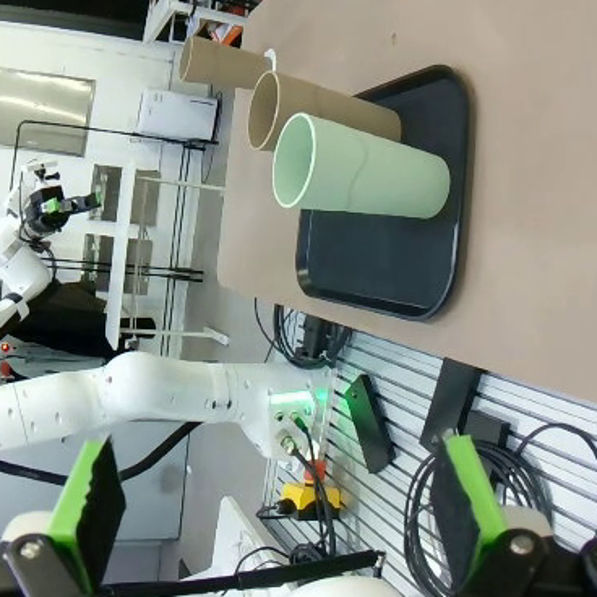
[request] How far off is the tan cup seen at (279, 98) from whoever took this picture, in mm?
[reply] 555 millimeters
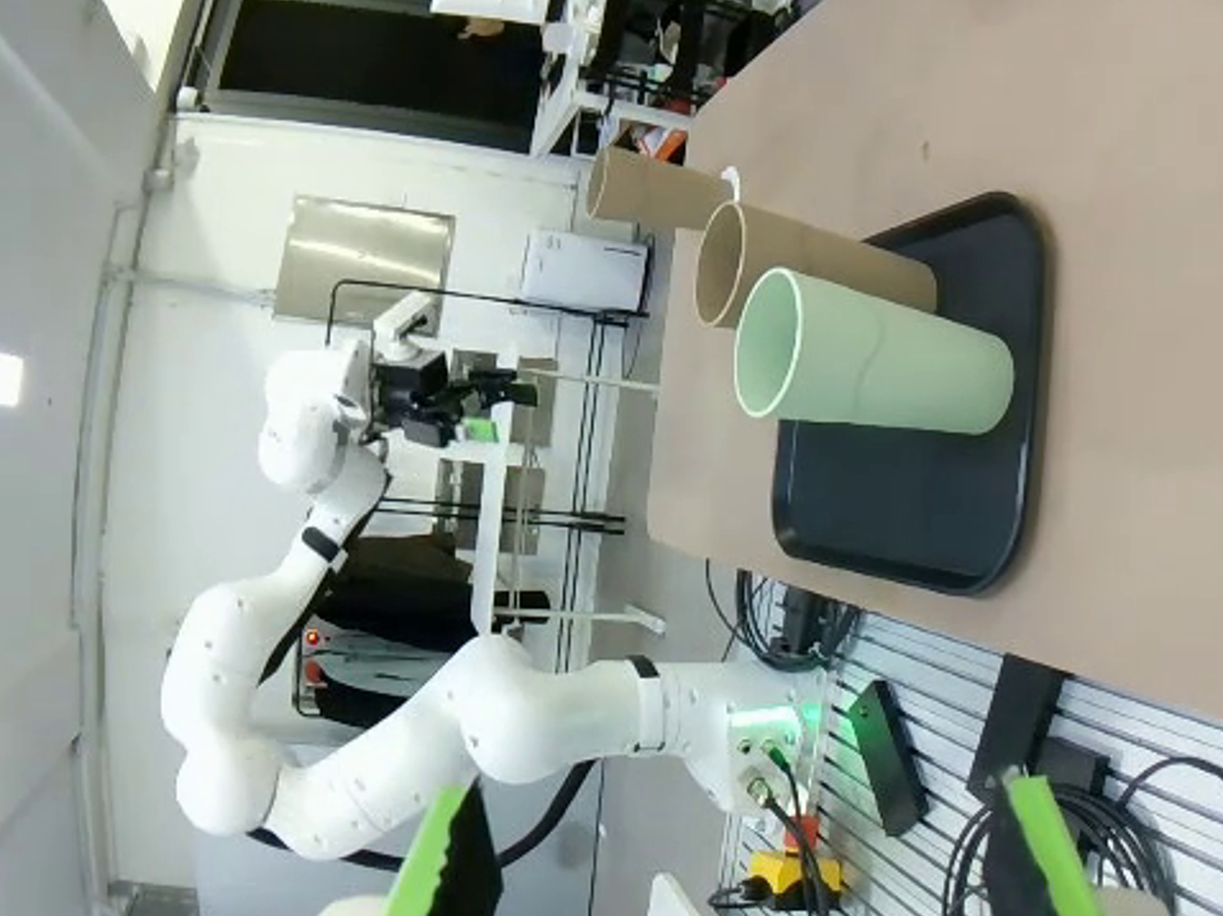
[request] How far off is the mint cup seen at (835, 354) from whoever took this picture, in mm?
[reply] 484 millimeters
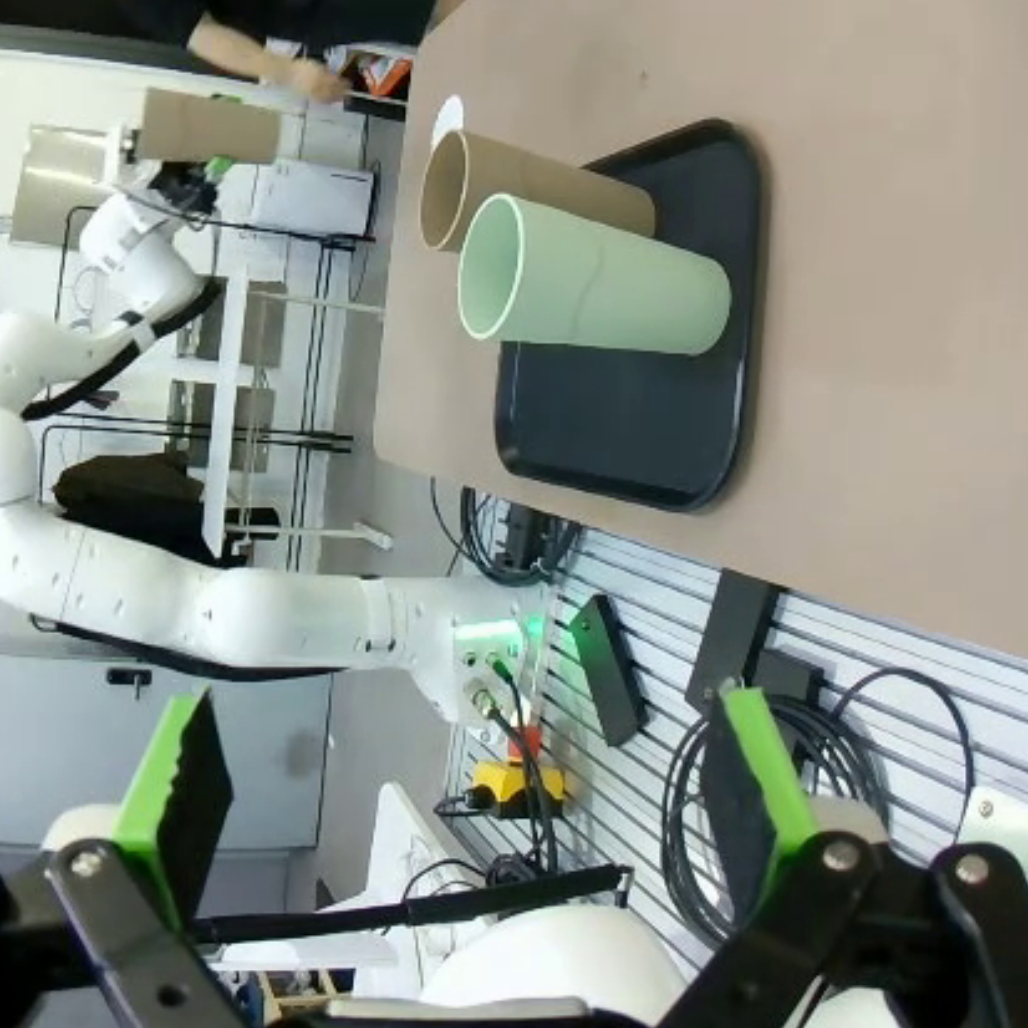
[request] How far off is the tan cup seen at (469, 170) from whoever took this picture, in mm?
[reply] 556 millimeters
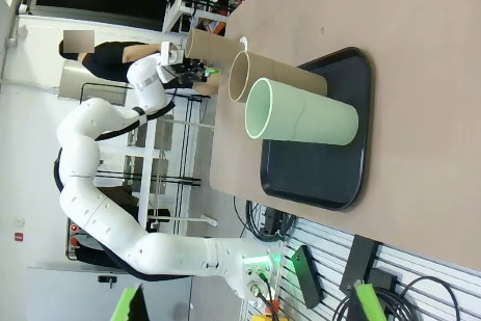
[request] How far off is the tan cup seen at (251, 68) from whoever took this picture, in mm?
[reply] 557 millimeters
